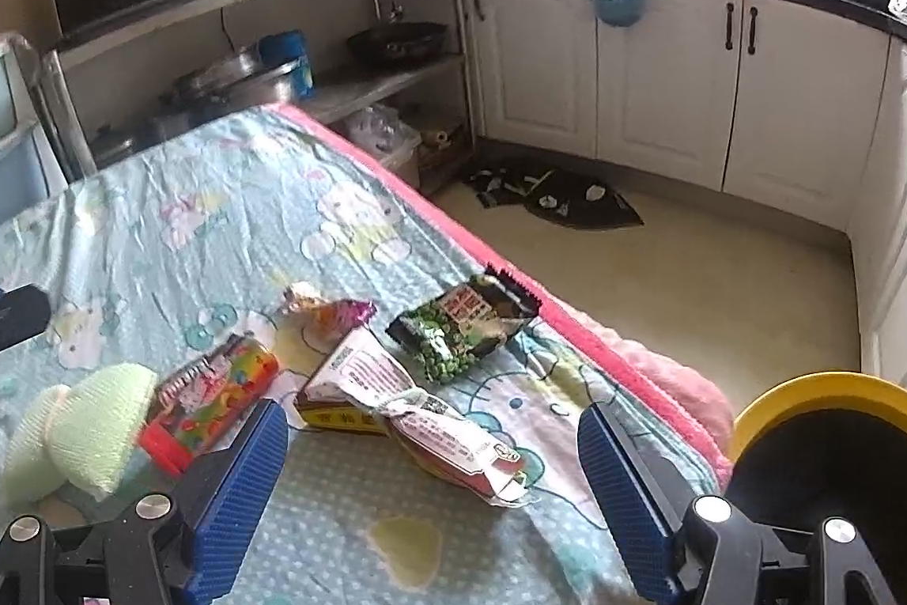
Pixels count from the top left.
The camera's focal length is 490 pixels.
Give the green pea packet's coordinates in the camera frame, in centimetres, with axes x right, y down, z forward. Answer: (1.6, 2.2, 27.7)
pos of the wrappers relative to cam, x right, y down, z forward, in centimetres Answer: (-1.3, 5.1, 23.0)
